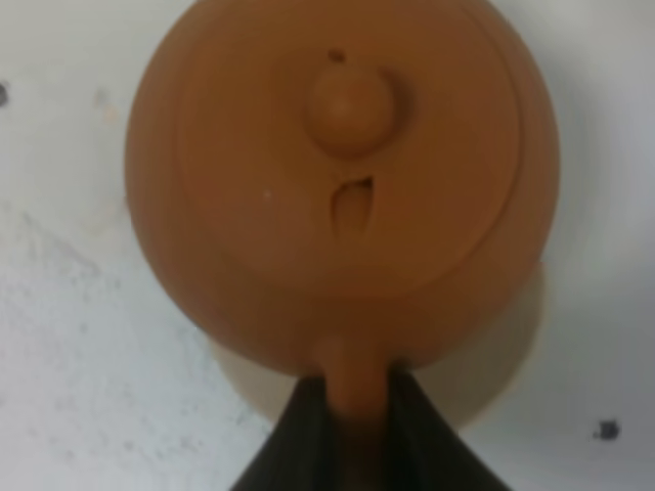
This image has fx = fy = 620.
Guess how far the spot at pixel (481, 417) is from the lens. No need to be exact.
19 centimetres
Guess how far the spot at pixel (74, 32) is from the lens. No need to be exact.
24 centimetres
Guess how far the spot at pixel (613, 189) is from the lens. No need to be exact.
20 centimetres
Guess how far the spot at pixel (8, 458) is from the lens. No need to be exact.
21 centimetres
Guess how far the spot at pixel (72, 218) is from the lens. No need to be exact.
22 centimetres
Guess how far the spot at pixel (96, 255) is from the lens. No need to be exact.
22 centimetres
